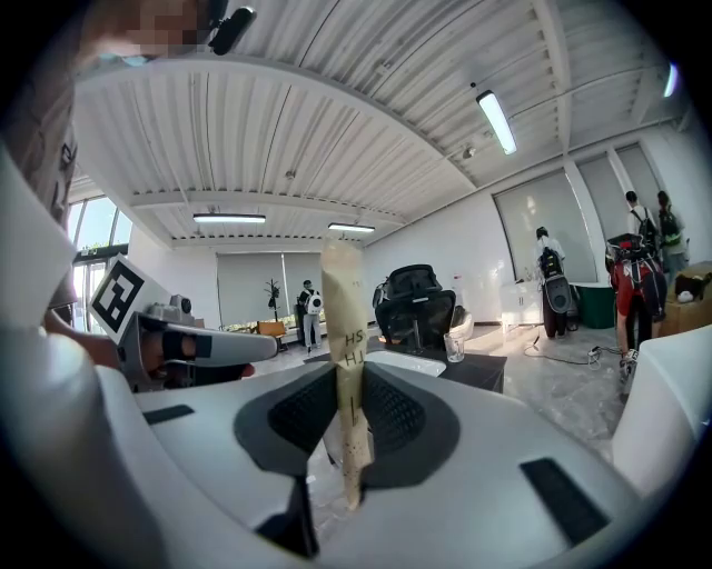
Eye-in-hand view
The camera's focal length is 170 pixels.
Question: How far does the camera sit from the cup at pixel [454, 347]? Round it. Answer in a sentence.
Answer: In this image, the depth of the cup at pixel [454, 347] is roughly 2 ft.

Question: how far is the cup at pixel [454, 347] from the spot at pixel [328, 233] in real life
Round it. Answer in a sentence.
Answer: The distance separating the spot at pixel [328, 233] and the cup at pixel [454, 347] is roughly 15 ft.

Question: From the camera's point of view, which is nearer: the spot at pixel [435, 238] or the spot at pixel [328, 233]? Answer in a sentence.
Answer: Of the spot at pixel [435, 238] and the spot at pixel [328, 233], nearest the camera position is the spot at pixel [435, 238].

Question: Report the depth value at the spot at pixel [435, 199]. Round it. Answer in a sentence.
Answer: In camera coordinates, the spot at pixel [435, 199] has a depth of 11 ft.

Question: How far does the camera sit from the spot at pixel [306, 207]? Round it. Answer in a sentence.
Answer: The estimated depth of the spot at pixel [306, 207] from the camera is 9 ft.

